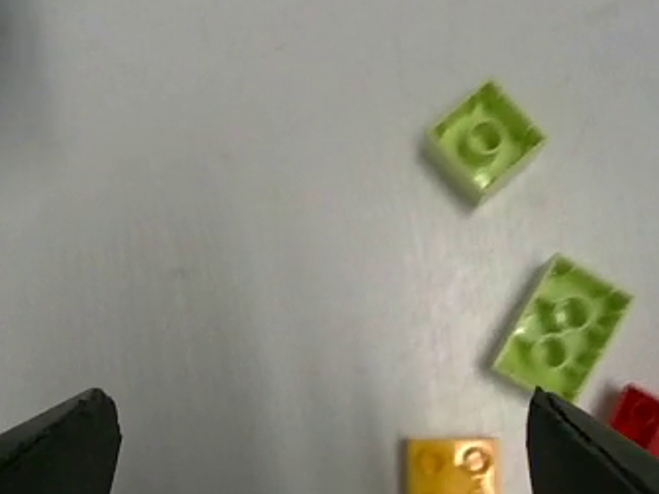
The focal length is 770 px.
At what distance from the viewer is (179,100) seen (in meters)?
0.311

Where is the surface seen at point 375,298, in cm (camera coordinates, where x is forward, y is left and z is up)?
(29.3, -1.8, -2.0)

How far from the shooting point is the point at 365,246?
0.297 m

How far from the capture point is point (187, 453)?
0.934 feet

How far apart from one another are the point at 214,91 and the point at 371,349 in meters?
0.119

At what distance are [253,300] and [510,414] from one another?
10.6cm

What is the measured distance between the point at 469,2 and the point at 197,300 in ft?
0.522

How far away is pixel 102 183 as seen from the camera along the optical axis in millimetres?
306

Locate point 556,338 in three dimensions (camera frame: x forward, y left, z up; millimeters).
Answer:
(267, -80, -32)

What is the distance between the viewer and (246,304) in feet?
0.966

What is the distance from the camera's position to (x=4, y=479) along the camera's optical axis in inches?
3.98

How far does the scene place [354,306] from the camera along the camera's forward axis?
293 millimetres

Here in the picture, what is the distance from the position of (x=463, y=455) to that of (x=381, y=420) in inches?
1.42

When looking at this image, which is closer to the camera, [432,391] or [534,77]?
[432,391]

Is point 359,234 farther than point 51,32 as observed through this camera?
No

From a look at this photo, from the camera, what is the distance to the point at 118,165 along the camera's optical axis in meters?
0.307

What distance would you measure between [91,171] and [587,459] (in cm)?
24.4

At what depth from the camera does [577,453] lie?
0.378 ft

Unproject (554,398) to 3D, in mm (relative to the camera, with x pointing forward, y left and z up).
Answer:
(140, -42, -28)

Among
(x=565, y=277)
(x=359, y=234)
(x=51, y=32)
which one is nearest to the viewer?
(x=565, y=277)

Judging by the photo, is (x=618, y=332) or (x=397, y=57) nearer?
(x=618, y=332)

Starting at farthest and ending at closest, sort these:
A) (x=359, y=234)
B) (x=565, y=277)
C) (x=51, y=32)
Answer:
(x=51, y=32), (x=359, y=234), (x=565, y=277)

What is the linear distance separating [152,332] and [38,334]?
4.4 centimetres
